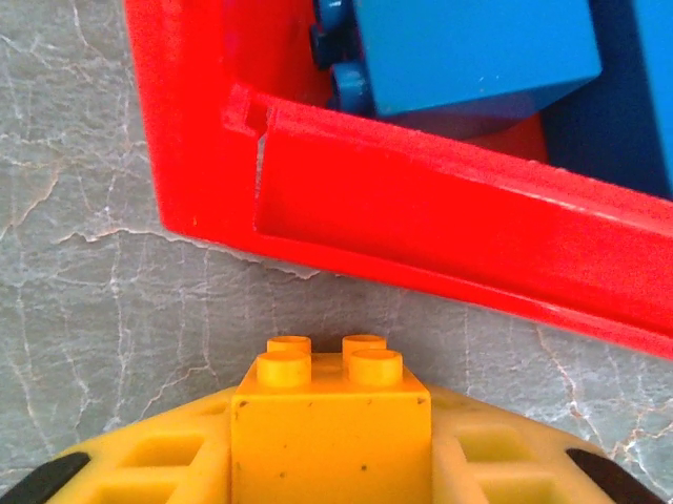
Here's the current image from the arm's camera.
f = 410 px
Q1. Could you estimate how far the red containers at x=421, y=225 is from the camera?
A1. 0.059 meters

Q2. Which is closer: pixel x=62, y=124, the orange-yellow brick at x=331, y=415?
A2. The orange-yellow brick at x=331, y=415

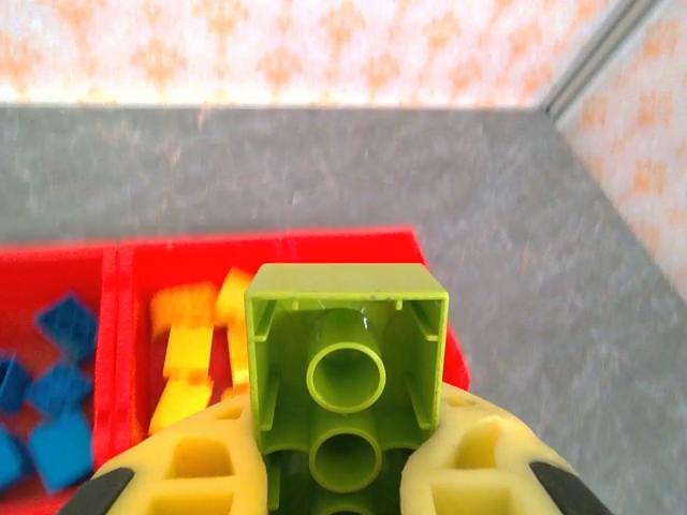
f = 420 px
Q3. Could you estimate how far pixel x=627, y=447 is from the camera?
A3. 0.408 meters

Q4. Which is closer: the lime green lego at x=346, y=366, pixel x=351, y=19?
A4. The lime green lego at x=346, y=366

